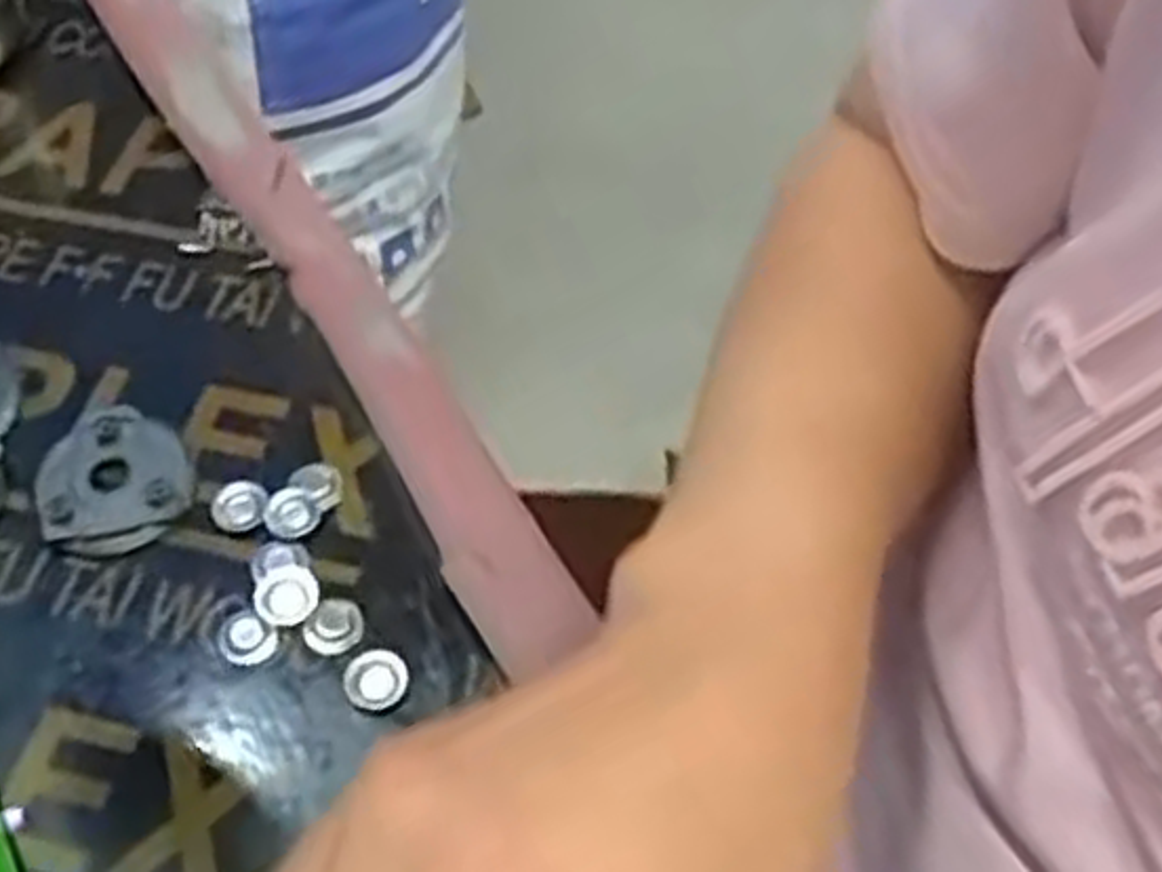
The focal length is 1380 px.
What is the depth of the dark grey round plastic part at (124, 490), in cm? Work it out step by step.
Endpoints: (33, 483), (195, 482)
Physical size ~ 4.2 cm
Size in the image = sqrt((195 - 33)**2 + (483 - 482)**2) = 162 px
Depth = focal length * physical size / size in the image = 1380 * 4.2 / 162 = 35.8 cm
